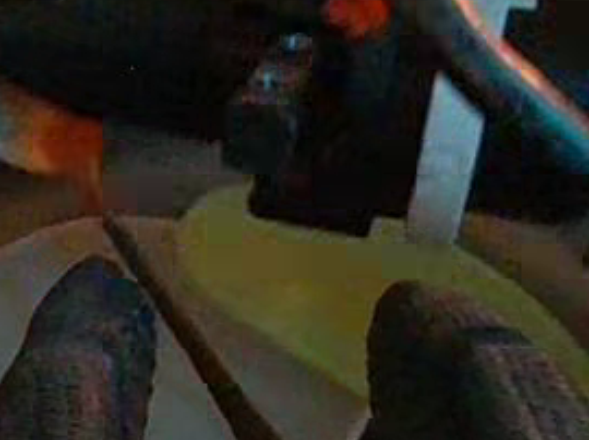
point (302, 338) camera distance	13 inches
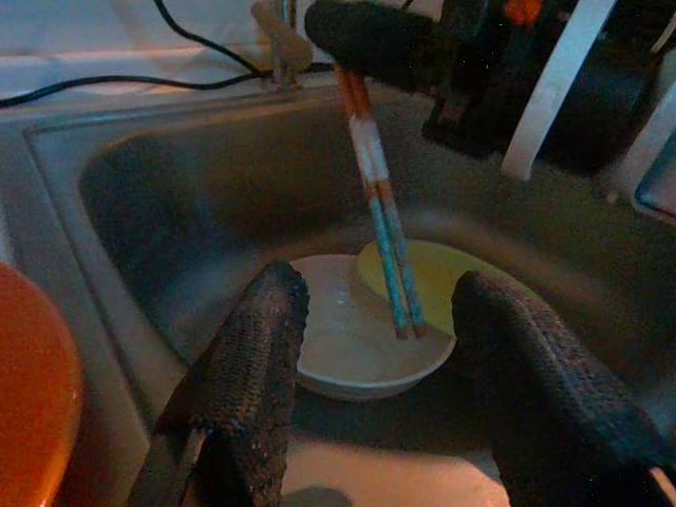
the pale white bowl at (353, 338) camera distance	14 inches
